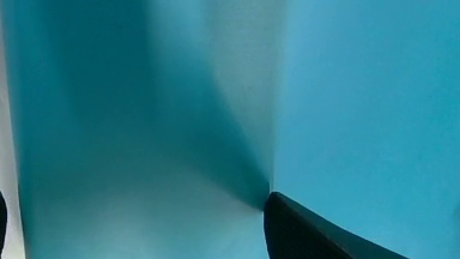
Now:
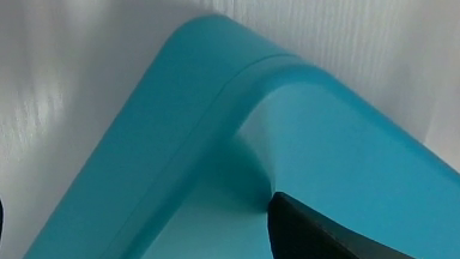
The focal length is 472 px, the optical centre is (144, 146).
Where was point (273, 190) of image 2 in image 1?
on the gripper
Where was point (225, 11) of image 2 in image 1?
out of view
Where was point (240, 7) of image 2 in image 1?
out of view
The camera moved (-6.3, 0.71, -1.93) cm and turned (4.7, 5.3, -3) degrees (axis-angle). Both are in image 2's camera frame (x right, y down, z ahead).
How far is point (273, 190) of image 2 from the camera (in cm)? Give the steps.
In image 1: it moves with the camera, so can't triangulate
Estimated depth ~ 14.7 cm
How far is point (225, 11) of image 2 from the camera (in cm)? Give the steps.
In image 1: out of view, so can't triangulate
Estimated depth ~ 18.7 cm
